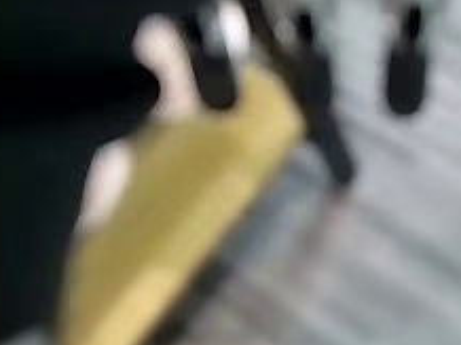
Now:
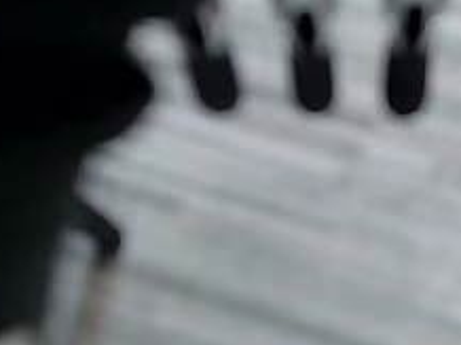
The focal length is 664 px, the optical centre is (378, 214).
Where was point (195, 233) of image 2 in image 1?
[422, 187]
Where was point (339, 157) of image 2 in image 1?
out of view
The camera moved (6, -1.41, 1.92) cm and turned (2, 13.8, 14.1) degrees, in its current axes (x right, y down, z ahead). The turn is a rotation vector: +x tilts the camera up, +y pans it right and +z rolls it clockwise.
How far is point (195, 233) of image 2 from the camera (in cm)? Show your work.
Match in image 1: (422, 187)
Lens distortion: small
Corrected for the turn = (422, 187) rotated by (-2, -13.8, -14.1) degrees = (257, 220)
Disparity in x = 257 − 195 = 62 px
Pixels from centre = 257 − 378 = -121 px
Depth = (focal length × move right − pixels from centre × move ahead) / disparity = (664 × 6 − (-121) × 1.92) / 62 = (3984 − (-232.32)) / 62 = 4216.32 / 62 = 68.0 cm
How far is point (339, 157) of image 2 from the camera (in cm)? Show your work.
Match in image 1: out of view, so can't triangulate
Depth ≈ 71.0 cm
